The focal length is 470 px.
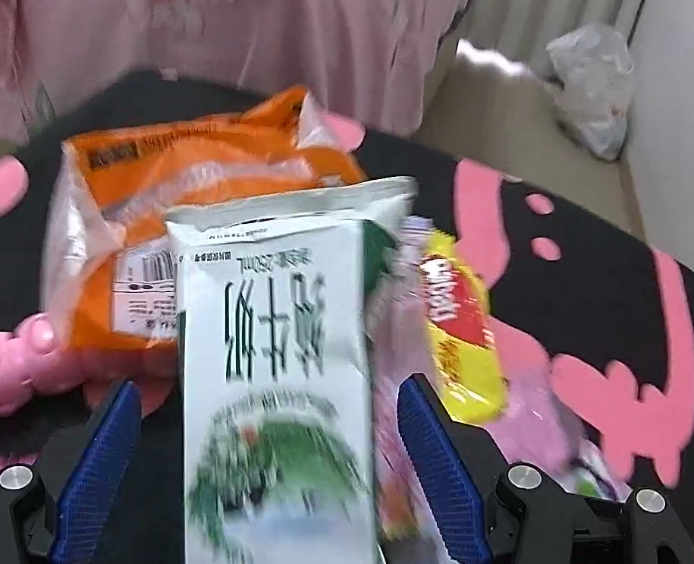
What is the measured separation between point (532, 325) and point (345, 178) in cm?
12.7

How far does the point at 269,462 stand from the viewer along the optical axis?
0.116 m

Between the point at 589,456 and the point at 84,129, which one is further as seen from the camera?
the point at 84,129

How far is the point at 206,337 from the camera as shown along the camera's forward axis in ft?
0.424

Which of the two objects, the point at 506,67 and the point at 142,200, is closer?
the point at 142,200

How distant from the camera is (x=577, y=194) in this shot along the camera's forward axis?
4.221ft

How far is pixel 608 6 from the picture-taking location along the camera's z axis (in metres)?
1.515

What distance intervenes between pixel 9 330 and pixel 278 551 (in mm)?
150

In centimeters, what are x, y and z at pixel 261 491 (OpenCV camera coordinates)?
(-2.1, 5.5, 11.3)

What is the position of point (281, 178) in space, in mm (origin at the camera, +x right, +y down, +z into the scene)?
(-30, -48, 213)

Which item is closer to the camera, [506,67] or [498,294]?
[498,294]

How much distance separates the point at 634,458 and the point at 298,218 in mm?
209

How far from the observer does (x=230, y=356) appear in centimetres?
12.8

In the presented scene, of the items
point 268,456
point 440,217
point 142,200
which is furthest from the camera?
point 440,217

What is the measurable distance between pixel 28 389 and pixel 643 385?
1.001ft

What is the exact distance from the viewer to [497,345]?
226 mm

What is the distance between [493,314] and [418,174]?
109 mm

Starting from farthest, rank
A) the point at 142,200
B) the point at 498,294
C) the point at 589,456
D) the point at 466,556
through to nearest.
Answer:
the point at 498,294 > the point at 142,200 > the point at 589,456 > the point at 466,556

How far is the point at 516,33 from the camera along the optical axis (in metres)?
1.764

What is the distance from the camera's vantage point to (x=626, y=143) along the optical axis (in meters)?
1.423

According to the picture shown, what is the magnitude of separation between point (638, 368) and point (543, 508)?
0.216 metres

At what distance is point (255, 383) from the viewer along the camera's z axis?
0.125 metres

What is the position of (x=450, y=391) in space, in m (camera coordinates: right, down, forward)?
(0.042, 0.043, 0.180)
